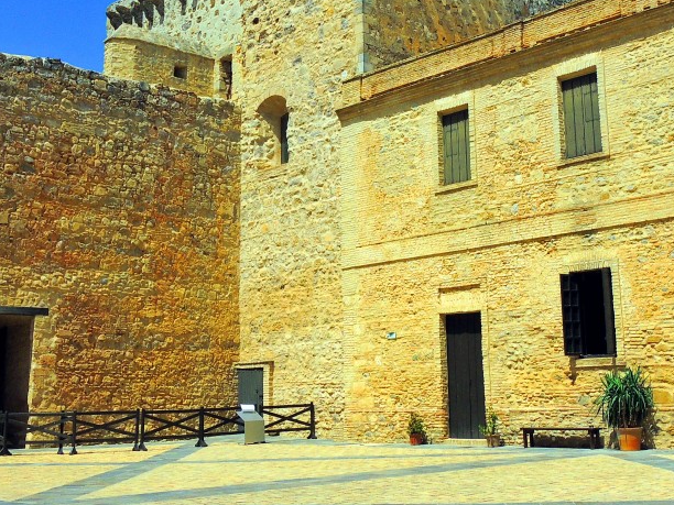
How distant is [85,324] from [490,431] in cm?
869

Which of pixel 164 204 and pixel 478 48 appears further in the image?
pixel 164 204

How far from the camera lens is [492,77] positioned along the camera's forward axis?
16039 mm

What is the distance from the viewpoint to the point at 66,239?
19111 mm

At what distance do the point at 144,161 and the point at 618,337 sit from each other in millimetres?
11148

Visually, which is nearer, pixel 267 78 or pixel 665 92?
pixel 665 92

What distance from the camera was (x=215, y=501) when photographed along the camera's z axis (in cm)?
914

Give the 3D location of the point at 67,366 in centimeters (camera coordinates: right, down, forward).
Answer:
(-528, 223, 1892)

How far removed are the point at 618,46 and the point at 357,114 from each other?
6.01 metres

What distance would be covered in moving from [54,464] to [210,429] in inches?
178

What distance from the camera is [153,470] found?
12.9 meters

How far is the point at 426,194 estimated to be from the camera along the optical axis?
1694cm

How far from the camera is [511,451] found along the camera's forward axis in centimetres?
1383

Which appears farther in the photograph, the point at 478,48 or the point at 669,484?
the point at 478,48

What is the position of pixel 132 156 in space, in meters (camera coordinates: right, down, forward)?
(-4.38, -2.07, 20.23)

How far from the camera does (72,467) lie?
13.7m

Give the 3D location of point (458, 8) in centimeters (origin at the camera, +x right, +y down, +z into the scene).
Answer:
(290, -584, 2170)

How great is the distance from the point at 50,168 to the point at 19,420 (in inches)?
194

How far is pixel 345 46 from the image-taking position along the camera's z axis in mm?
19355

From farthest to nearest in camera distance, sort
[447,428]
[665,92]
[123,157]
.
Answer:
[123,157] > [447,428] > [665,92]

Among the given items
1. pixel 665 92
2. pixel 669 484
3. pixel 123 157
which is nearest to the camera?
pixel 669 484

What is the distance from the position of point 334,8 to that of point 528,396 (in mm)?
9546

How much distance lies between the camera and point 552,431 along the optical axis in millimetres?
14345
